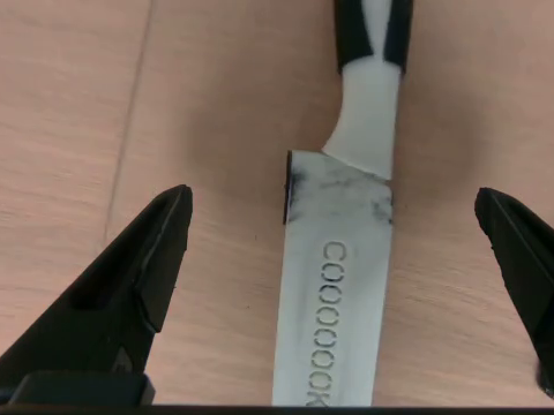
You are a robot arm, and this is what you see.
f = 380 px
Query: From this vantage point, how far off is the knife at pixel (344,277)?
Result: 16.3 cm
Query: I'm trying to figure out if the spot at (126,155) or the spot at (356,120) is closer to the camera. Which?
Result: the spot at (356,120)
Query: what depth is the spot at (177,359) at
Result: 18.1 cm
